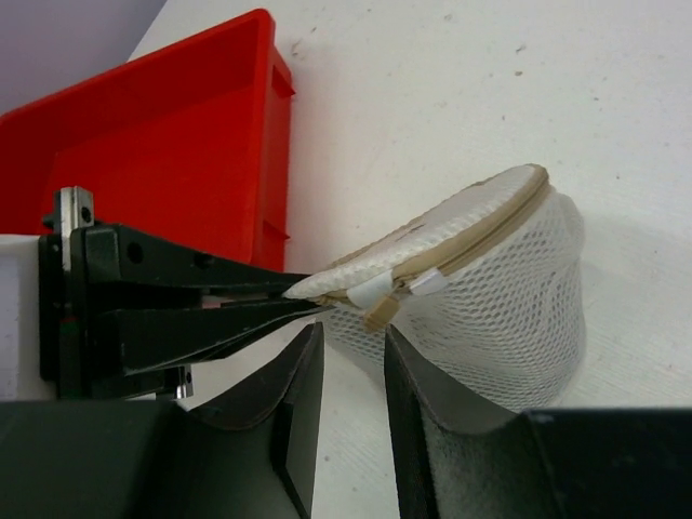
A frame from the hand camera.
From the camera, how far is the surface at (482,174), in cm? About 36.8 centimeters
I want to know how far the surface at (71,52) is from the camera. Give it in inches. About 24.2 inches
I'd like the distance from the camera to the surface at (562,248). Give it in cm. About 19.7 centimeters
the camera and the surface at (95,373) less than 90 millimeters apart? No
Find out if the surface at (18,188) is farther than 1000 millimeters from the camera No
